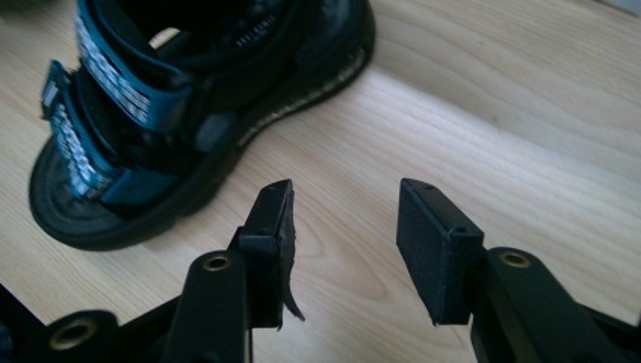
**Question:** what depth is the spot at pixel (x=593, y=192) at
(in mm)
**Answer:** 152mm

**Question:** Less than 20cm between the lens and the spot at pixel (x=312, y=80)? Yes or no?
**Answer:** yes

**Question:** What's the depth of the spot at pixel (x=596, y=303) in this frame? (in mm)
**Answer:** 144mm

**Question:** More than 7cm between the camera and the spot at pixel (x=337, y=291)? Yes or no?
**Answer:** yes

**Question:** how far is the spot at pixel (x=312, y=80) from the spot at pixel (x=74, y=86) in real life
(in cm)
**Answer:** 10cm

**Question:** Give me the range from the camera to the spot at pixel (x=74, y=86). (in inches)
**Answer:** 5in

